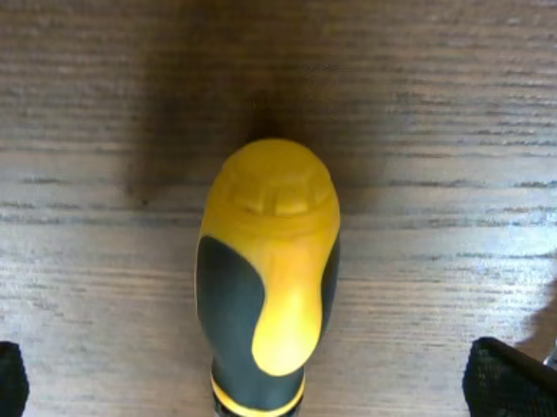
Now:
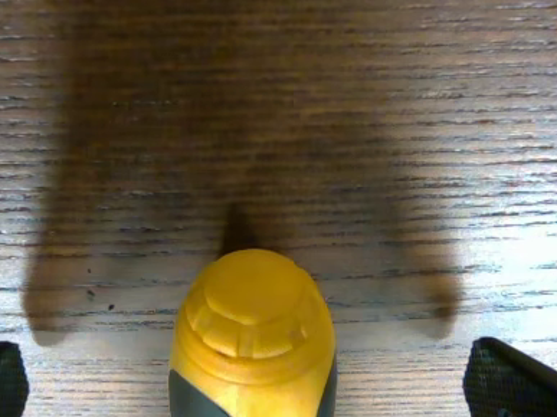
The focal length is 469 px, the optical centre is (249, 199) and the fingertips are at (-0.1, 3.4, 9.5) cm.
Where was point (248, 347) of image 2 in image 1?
[272, 205]
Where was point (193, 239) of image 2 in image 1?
[223, 140]
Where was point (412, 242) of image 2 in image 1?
[409, 154]
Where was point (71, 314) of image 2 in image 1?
[109, 208]
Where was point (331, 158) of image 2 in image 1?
[345, 72]
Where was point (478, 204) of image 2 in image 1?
[467, 123]
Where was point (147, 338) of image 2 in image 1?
[174, 236]
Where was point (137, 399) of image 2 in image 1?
[159, 295]
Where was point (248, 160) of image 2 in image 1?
[276, 69]
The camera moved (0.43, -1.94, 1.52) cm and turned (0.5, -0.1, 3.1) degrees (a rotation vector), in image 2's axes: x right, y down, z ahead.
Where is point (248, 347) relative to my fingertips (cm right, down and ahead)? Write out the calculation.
In image 1: (272, 205)
Lens distortion: small
Without the rotation = (272, 205) rotated by (-0.5, 0.1, -3.1) degrees = (273, 208)
Parallax in y = 208 − 347 = -139 px
Pixels from centre = 208 − 199 = 9 px
Depth = (focal length × move down − pixels from centre × move ahead) ÷ parallax = (469 × (-1.94) − 9 × 1.52) ÷ (-139) = (-909.86 − 13.68) ÷ (-139) = -923.54 ÷ (-139) = 6.6 cm
Right of the camera = (x − centre x) × depth ÷ focal length = (248 − 249) × 6.6 ÷ 469 = 0.0 cm
Down from the camera = (y − centre y) × depth ÷ focal length = (347 − 199) × 6.6 ÷ 469 = 2.1 cm
From the fingertips = (right, down, depth) − fingertips = (0.0, 2.1, 6.6) − (-0.1, 3.4, 9.5) = (0.1, -1.3, -2.9) cm
Between the fingers? no
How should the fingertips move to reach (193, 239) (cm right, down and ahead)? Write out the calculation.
In image 1: (223, 140)
Lens distortion: small
Without the rotation = (223, 140) rotated by (-0.5, 0.1, -3.1) degrees = (221, 146)
Parallax in y = 146 − 239 = -93 px
Pixels from centre = 146 − 199 = -53 px
Depth = (focal length × move down − pixels from centre × move ahead) ÷ parallax = (469 × (-1.94) − (-53) × 1.52) ÷ (-93) = (-909.86 − (-80.56)) ÷ (-93) = -829.3 ÷ (-93) = 8.9 cm
Right of the camera = (x − centre x) × depth ÷ focal length = (193 − 249) × 8.9 ÷ 469 = -1.1 cm
Down from the camera = (y − centre y) × depth ÷ focal length = (239 − 199) × 8.9 ÷ 469 = 0.8 cm
From the fingertips = (right, down, depth) − fingertips = (-1.1, 0.8, 8.9) − (-0.1, 3.4, 9.5) = (-1.0, -2.6, -0.6) cm
Between the fingers? no
